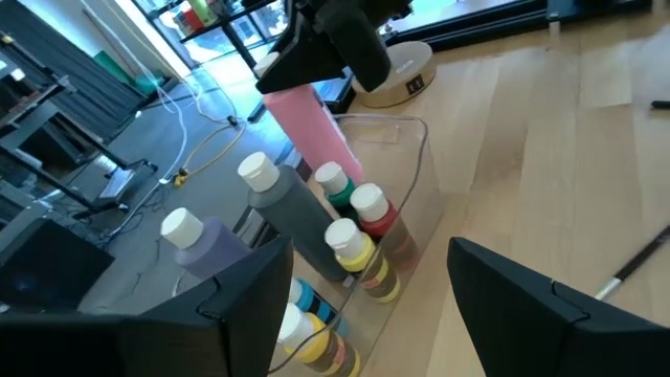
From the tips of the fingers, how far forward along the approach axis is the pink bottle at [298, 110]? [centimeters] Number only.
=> 22.3
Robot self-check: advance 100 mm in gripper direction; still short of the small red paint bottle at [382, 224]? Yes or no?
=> yes
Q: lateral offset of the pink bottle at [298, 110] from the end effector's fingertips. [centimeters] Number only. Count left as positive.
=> 4.7
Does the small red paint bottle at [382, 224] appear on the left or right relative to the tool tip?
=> right
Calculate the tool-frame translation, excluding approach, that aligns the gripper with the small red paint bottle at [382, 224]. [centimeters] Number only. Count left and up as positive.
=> [-2.7, -7.1]
